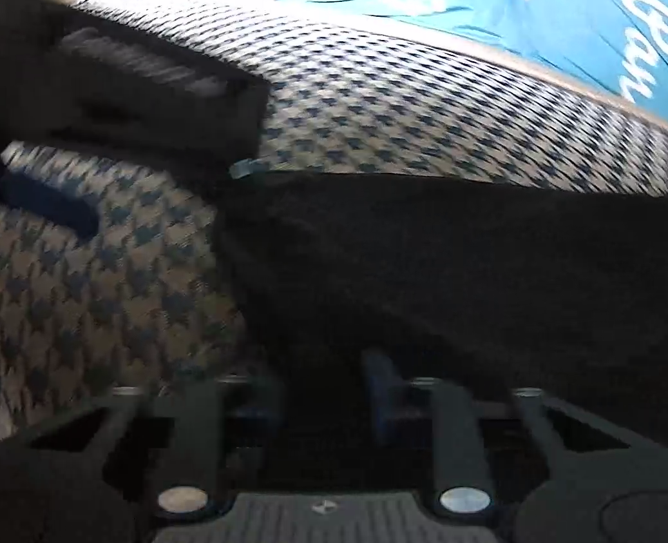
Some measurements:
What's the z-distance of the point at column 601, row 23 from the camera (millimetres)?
Roughly 405 mm from the viewpoint.
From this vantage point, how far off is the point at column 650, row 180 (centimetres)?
Depth: 31 cm.
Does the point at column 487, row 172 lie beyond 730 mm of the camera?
no
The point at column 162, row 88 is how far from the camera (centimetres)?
Depth: 10 cm.
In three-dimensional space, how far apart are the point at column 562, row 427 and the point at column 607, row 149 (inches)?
My estimate is 14 in.
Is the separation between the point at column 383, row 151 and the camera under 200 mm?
no
